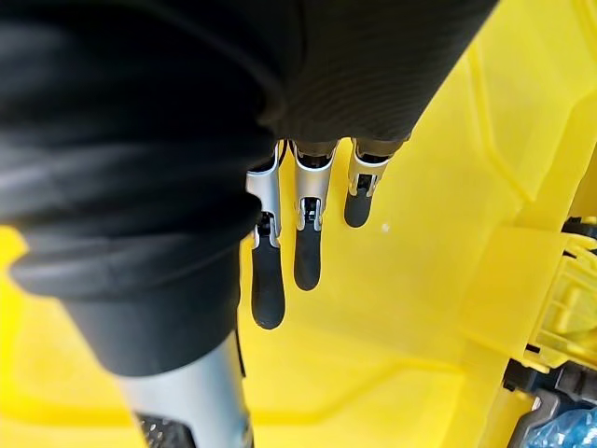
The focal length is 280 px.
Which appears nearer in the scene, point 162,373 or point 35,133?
point 35,133

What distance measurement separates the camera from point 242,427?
0.08 m

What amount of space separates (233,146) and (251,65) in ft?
0.05

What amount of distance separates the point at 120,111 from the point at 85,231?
0.072ft

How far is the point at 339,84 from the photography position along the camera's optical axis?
0.214 feet

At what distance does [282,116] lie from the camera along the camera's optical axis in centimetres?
7.0

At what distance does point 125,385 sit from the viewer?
6.2cm

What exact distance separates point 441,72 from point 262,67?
0.04 metres

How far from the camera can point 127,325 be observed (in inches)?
2.19

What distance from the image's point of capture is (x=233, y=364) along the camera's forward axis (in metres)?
0.07

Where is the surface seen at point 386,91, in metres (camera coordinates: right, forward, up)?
(0.023, 0.069, 0.035)

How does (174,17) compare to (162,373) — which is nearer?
(174,17)

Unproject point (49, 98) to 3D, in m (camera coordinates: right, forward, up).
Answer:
(-0.033, 0.038, 0.019)

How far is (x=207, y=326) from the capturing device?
0.206 feet

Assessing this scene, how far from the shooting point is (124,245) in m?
0.05

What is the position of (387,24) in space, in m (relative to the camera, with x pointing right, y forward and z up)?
(0.017, 0.051, 0.038)

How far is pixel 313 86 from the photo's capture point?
0.213 ft

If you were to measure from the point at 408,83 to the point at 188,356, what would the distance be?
80 mm

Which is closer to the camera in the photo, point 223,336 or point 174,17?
point 174,17

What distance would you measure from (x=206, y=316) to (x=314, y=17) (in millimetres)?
61

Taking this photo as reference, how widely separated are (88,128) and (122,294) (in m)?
0.03
